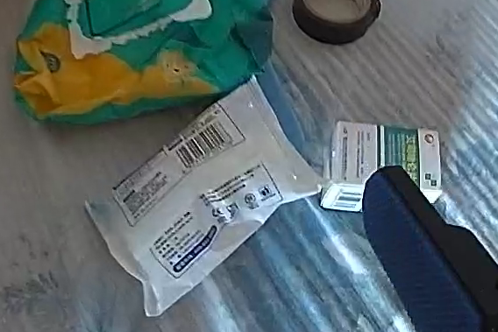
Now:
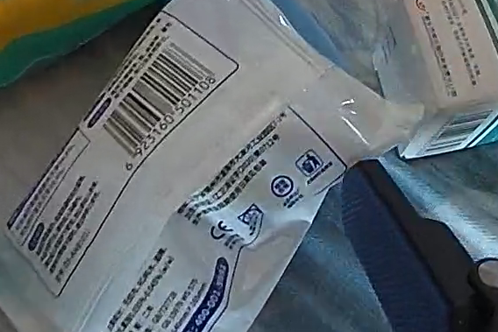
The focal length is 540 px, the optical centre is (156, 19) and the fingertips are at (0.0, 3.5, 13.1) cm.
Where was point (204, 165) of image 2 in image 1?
[217, 179]
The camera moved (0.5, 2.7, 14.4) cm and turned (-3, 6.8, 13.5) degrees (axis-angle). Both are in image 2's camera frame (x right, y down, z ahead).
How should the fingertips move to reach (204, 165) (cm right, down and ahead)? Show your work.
In image 1: (217, 179)
Lens distortion: too large to triangulate
Estimated depth ≈ 11.6 cm
Right of the camera = (x - centre x) · depth / focal length = (204 - 156) · 11.6 / 540 = 1.0 cm
Down from the camera = (y - centre y) · depth / focal length = (165 - 19) · 11.6 / 540 = 3.1 cm
Offset = (right, down, depth) - fingertips = (1.0, 3.1, 11.6) - (0.0, 3.5, 13.1) = (1.0, -0.4, -1.5) cm
Between the fingers? yes
